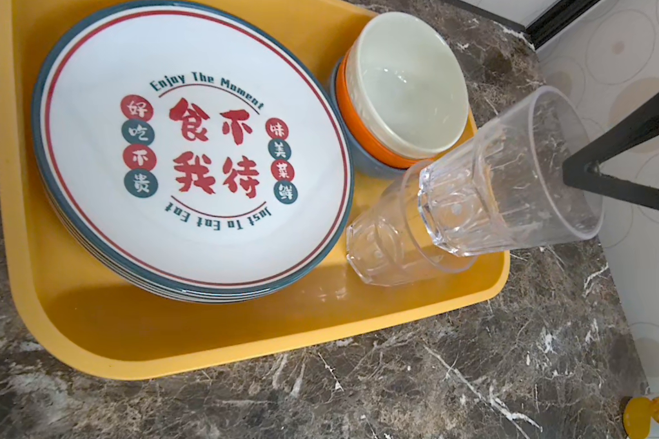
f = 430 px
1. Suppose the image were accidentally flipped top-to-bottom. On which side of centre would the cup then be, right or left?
right
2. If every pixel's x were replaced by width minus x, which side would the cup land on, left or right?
left
